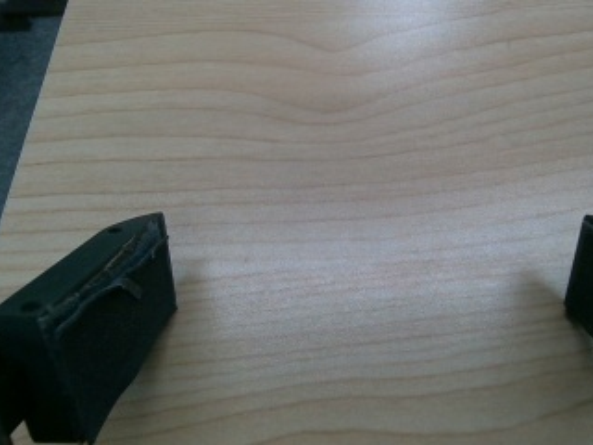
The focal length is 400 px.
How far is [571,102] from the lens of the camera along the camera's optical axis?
0.378 ft

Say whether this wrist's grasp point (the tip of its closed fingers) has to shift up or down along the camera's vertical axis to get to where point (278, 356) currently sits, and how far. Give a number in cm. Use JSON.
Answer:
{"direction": "down", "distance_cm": 2.4}

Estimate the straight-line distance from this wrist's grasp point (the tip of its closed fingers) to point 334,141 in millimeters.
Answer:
32

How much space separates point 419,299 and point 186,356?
2.25 inches

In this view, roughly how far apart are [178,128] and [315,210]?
50 mm

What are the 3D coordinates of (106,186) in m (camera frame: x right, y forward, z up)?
(-0.053, 0.117, 0.010)

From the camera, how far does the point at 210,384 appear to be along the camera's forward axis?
3.66 inches

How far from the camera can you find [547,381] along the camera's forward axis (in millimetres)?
86

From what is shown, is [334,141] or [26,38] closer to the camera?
[334,141]

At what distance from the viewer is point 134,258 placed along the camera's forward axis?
0.246 feet

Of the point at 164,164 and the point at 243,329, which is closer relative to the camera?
the point at 243,329

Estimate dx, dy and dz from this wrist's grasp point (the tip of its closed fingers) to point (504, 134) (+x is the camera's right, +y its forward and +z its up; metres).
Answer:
(0.042, 0.000, 0.033)

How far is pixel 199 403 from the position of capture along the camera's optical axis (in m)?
0.092

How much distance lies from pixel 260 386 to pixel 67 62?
0.122 metres

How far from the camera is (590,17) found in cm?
12.9

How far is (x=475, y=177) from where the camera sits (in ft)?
0.354

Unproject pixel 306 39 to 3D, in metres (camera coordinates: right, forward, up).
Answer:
(0.004, 0.135, 0.061)

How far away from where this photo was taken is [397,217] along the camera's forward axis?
4.14 inches

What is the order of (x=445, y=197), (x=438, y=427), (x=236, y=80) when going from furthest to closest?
(x=236, y=80) > (x=445, y=197) > (x=438, y=427)

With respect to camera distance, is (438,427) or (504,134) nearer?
(438,427)

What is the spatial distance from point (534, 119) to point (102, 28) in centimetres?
14.6

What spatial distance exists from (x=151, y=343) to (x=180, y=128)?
0.219 feet

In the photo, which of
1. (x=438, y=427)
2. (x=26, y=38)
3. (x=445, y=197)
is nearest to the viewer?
(x=438, y=427)

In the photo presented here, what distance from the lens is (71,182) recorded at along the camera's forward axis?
0.390 feet

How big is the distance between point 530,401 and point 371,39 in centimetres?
11.5

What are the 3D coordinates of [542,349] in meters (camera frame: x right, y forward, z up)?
(0.057, 0.088, -0.029)

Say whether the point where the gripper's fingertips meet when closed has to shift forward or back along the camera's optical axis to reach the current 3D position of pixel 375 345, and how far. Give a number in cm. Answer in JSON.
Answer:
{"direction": "back", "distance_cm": 2.0}
